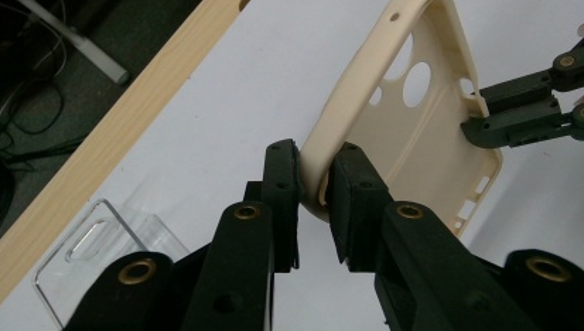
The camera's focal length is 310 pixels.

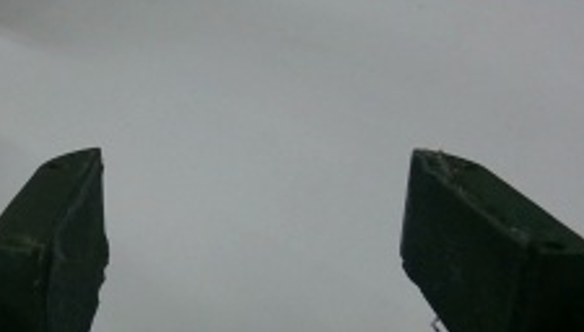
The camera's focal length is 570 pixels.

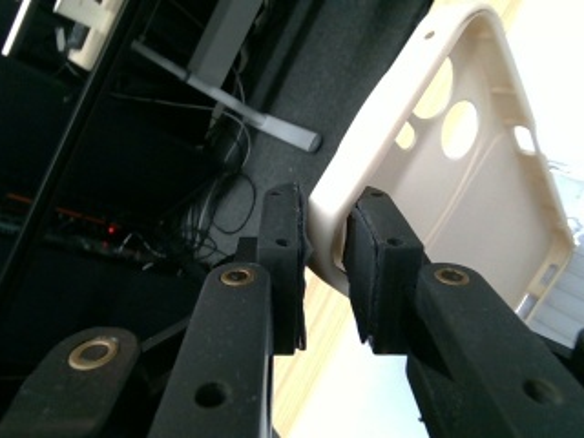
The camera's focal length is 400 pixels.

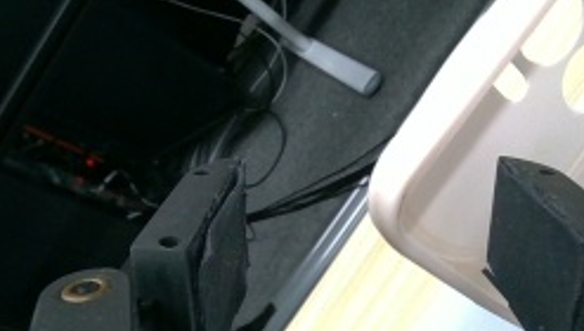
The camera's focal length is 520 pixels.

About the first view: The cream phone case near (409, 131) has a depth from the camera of 13 centimetres.
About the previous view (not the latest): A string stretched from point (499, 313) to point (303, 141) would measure 135 centimetres.
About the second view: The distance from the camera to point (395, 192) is 24 centimetres.
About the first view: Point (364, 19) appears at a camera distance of 36 centimetres.
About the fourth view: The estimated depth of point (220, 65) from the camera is 185 centimetres.
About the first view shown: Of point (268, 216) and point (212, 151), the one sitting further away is point (212, 151).
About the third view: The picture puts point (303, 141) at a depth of 138 centimetres.
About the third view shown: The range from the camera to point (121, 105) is 145 centimetres.
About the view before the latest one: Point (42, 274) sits 114 centimetres from the camera.
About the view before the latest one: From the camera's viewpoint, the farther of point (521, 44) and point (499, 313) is point (521, 44).
